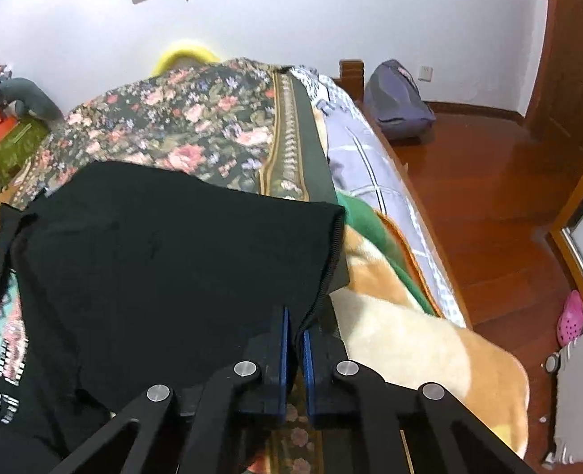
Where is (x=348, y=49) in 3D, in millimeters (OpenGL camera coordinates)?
(288, 945, -1143)

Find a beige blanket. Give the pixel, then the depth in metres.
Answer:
[410,340], 0.139 metres

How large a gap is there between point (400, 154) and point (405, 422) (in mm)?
1252

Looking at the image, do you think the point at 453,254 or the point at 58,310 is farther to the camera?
the point at 453,254

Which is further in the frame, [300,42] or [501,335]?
[300,42]

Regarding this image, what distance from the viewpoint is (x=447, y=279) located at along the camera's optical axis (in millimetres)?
336

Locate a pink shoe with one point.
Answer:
(572, 313)

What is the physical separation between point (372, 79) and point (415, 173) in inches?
21.67

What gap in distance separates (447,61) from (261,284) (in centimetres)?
169.9

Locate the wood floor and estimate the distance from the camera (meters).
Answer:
(500, 219), 0.885 meters

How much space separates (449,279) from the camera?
0.342 meters

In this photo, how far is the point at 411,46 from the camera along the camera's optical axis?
1106 millimetres

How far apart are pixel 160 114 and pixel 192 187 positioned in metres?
0.425

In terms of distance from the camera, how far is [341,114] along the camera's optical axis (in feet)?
1.451

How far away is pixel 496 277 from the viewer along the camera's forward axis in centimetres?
74.5

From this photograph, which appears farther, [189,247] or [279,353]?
[189,247]

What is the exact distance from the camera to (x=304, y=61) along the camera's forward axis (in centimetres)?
118.6

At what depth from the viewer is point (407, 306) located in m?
0.189

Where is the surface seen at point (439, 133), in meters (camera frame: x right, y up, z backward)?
(0.780, 0.555, -1.246)

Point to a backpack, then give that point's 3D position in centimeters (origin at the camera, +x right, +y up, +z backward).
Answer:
[397, 99], at (47.2, 61.9, -106.3)

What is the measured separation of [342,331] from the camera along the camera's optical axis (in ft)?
0.459

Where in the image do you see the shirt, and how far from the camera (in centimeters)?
(155, 255), 17.6 centimeters
